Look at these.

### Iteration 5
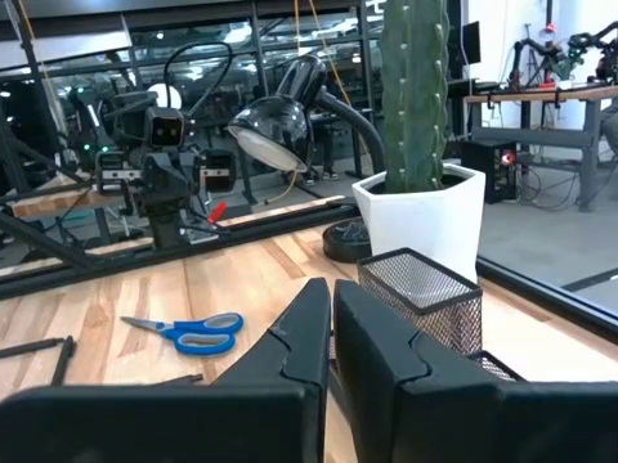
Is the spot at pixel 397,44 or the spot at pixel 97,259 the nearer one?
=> The spot at pixel 397,44.
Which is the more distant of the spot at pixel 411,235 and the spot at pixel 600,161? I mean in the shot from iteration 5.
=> The spot at pixel 600,161.
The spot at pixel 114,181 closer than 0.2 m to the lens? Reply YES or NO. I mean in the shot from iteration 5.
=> NO.

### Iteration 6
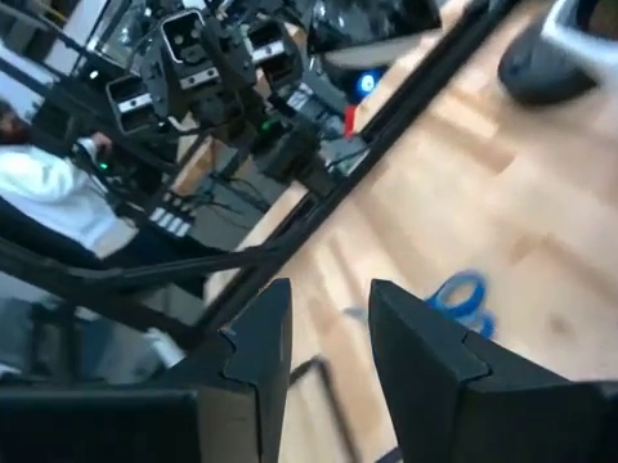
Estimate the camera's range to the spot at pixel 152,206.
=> 1.805 m.
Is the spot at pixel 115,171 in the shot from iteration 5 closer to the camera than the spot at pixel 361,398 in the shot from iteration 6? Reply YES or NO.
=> NO.

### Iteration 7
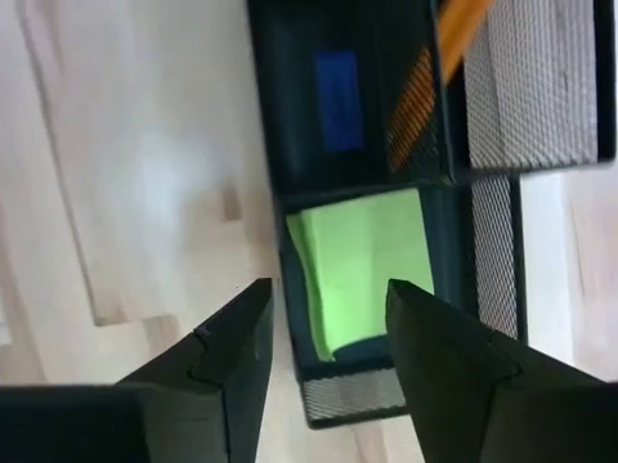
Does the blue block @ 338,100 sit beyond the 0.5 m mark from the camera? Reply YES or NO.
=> NO.

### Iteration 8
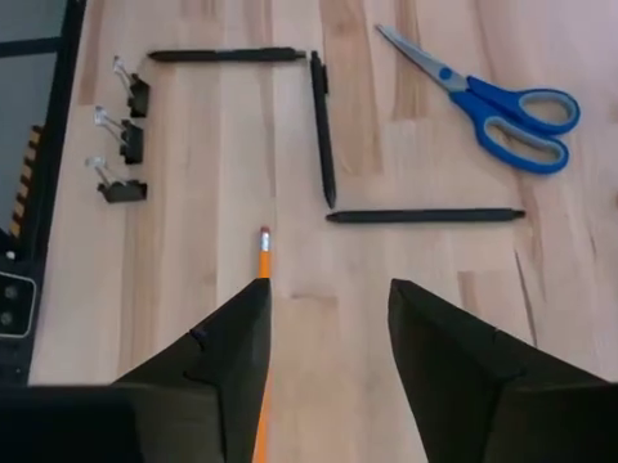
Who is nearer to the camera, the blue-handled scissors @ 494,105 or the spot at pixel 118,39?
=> The blue-handled scissors @ 494,105.

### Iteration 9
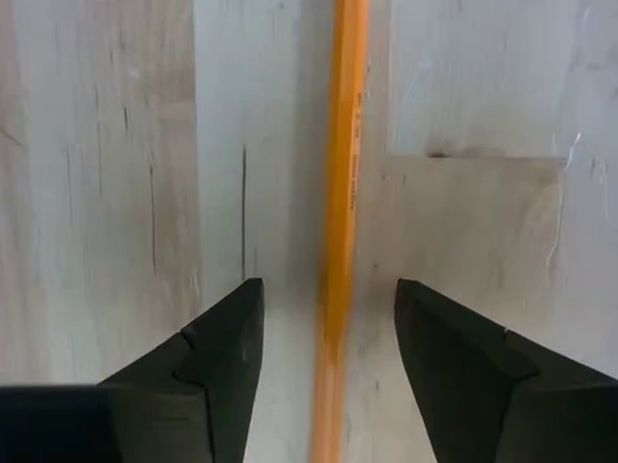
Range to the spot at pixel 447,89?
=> 0.097 m.
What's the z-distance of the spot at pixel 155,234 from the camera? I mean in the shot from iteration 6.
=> 1.861 m.

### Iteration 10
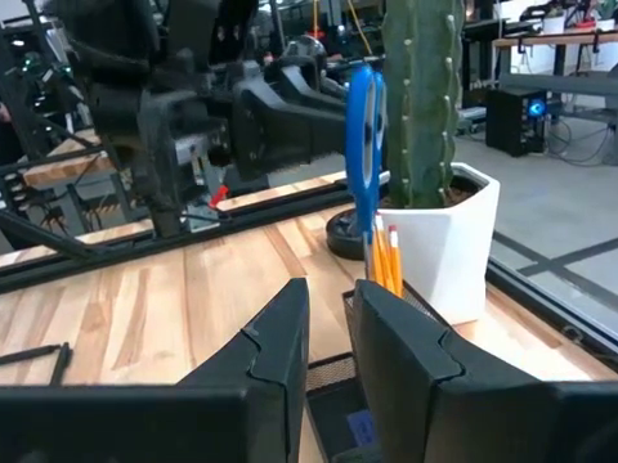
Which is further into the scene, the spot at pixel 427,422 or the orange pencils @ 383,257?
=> The orange pencils @ 383,257.
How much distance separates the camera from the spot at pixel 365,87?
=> 0.228 m.
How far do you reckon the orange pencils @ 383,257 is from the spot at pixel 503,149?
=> 3.546 m.
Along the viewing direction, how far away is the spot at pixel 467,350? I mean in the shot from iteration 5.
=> 0.310 m.
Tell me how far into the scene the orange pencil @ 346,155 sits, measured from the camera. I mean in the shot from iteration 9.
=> 0.098 m.
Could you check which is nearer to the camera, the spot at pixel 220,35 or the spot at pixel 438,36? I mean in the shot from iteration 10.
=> The spot at pixel 220,35.
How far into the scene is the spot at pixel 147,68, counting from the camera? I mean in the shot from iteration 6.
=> 0.388 m.
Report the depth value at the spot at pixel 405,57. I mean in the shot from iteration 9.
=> 0.096 m.
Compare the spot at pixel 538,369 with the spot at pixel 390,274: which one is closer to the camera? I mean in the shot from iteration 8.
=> The spot at pixel 538,369.
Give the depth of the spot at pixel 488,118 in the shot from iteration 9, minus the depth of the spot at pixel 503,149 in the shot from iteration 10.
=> -3.359 m.
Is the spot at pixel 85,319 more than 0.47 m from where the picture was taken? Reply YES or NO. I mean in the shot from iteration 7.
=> NO.
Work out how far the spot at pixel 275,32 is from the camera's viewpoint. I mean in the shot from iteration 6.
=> 0.408 m.
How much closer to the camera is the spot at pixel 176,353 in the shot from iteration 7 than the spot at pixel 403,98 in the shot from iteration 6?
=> 0.557 m.
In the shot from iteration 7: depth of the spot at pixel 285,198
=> 0.201 m.
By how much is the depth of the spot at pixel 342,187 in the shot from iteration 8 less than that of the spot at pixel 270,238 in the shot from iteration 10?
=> 0.359 m.
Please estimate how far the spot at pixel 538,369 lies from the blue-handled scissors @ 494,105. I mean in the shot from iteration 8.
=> 0.318 m.
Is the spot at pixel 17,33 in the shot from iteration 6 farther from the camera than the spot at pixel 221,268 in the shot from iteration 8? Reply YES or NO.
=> YES.
